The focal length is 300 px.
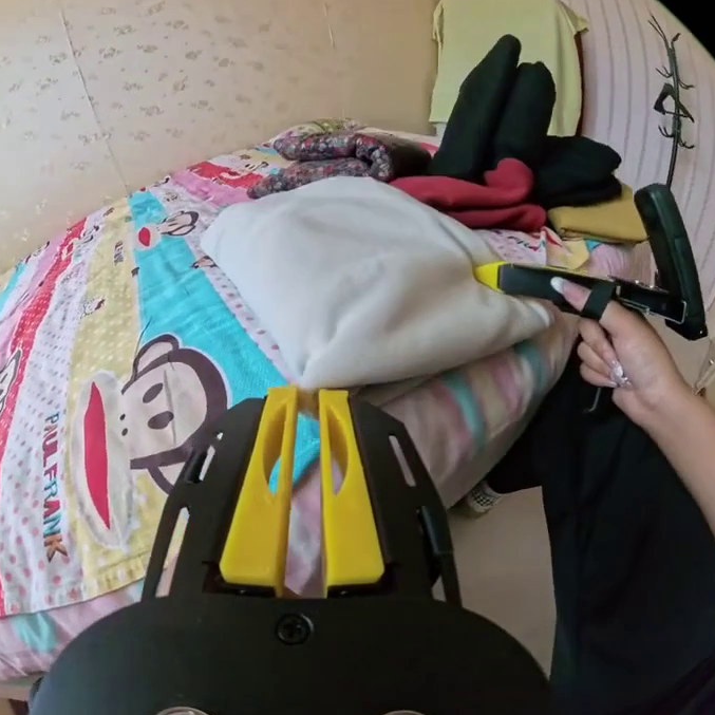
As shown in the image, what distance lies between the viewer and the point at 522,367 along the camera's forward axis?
26.6 cm

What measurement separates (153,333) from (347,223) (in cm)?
23.8

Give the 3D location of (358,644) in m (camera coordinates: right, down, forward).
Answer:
(0.003, 0.051, 0.038)

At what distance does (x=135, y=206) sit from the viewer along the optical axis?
78.9 cm

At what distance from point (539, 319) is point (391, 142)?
43.1 centimetres

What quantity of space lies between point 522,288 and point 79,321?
1.838 feet

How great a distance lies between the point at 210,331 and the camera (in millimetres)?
279

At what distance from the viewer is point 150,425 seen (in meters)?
0.200

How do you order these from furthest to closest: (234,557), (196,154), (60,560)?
1. (196,154)
2. (60,560)
3. (234,557)

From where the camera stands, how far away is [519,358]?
0.877 feet

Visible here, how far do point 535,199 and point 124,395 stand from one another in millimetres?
595

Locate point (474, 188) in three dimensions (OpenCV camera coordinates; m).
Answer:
(0.173, -0.242, 0.383)

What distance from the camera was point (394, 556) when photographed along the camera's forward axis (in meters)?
0.061

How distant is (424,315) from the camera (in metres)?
0.203

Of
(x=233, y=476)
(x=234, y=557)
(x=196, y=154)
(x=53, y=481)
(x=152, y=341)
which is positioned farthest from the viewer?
(x=196, y=154)

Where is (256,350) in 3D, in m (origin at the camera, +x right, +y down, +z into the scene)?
(-0.089, -0.008, 0.255)

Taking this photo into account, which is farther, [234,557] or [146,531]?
[146,531]

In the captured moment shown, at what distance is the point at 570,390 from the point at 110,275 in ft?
2.428

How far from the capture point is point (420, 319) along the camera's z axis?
0.201 m

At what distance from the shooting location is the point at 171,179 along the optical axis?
997 millimetres

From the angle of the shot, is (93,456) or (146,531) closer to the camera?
(146,531)

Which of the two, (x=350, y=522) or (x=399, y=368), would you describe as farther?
(x=399, y=368)

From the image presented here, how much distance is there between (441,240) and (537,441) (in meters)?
0.273
